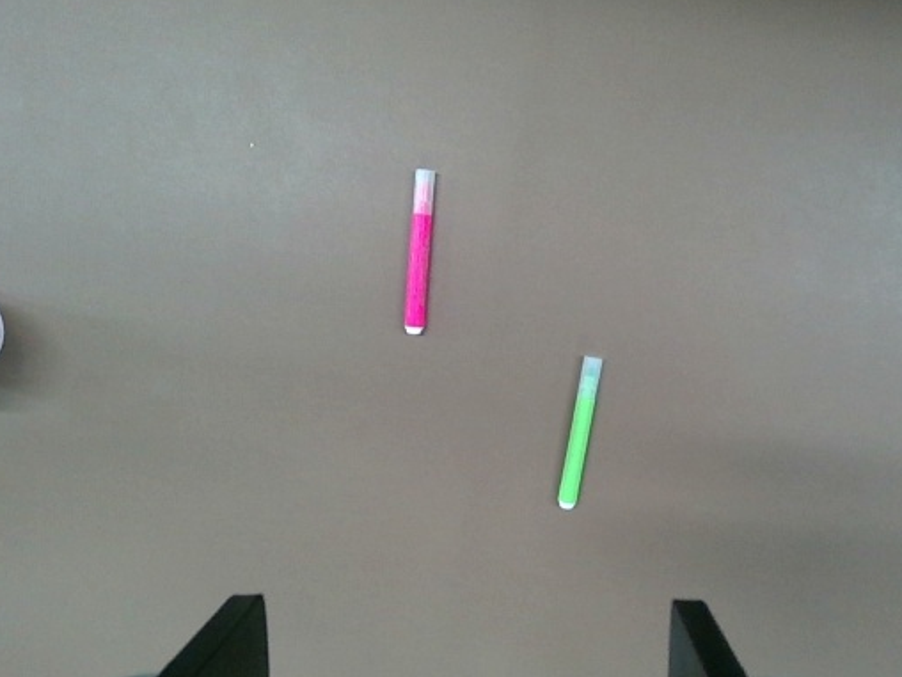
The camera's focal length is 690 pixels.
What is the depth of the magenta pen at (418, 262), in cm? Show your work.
True size ≈ 13.5 cm
Endpoints: (414, 335), (425, 170)
Size in pixels = √((425 - 414)² + (335 - 170)²) = 165 px
Distance = focal length · true size / size in pixels = 690 · 13.5 / 165 = 56.5 cm
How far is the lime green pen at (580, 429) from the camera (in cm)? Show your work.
True size ≈ 13.4 cm
Endpoints: (566, 509), (593, 357)
Size in pixels = √((593 - 566)² + (509 - 357)²) = 154 px
Distance = focal length · true size / size in pixels = 690 · 13.4 / 154 = 60.0 cm
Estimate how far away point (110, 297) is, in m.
0.581
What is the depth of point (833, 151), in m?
0.550
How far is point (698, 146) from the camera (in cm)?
55.2
